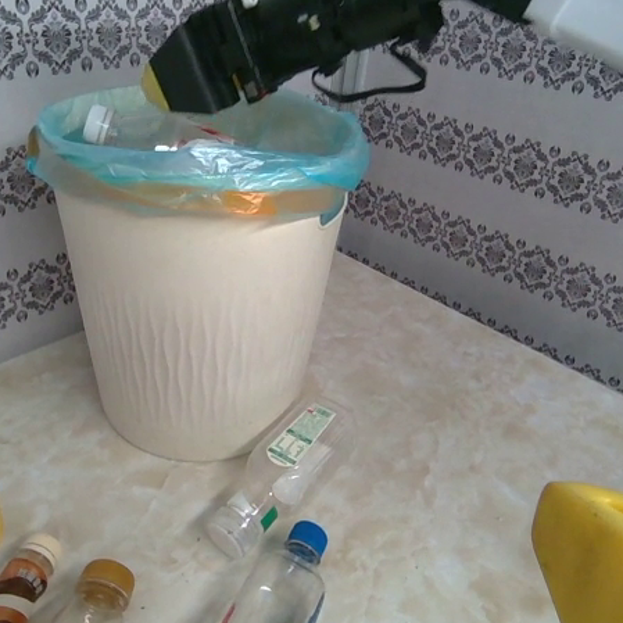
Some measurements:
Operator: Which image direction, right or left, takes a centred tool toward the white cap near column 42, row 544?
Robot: left
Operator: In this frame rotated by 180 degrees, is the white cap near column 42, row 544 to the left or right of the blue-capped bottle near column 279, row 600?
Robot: right
